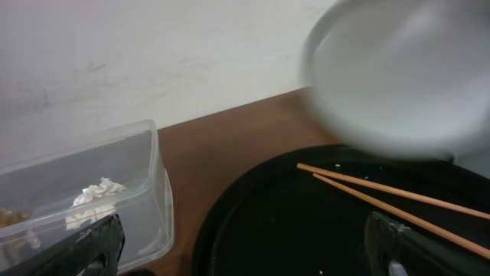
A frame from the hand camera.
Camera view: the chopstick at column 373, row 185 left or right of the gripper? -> Right.
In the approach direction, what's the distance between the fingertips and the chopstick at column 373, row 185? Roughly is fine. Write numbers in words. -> Twenty-one centimetres.
